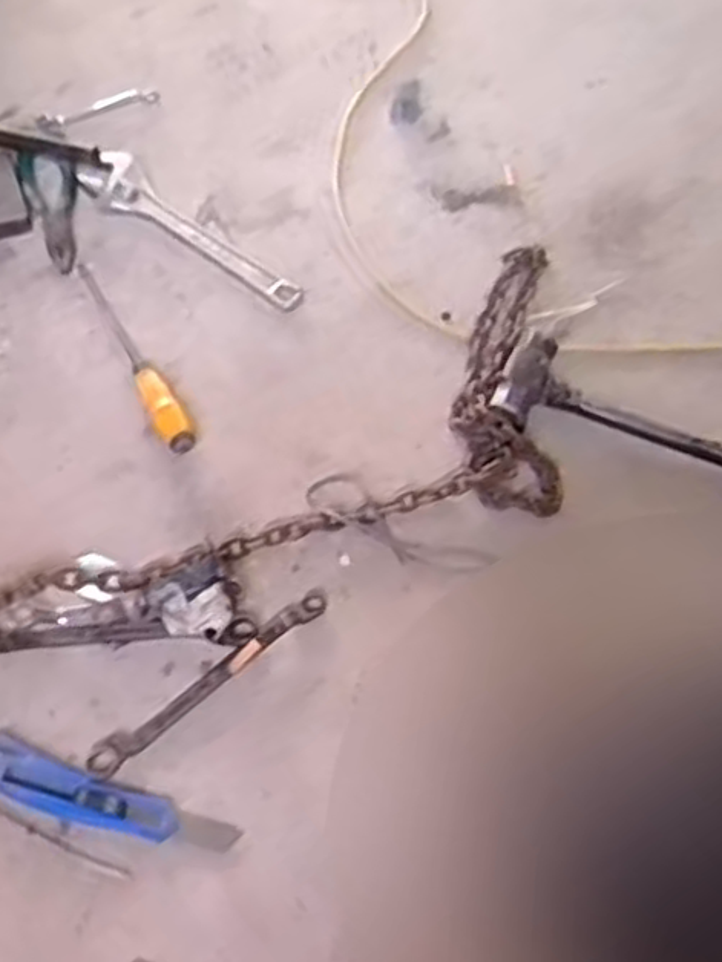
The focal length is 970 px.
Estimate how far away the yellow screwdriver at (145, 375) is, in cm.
94.2
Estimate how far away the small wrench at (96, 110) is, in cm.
112.1
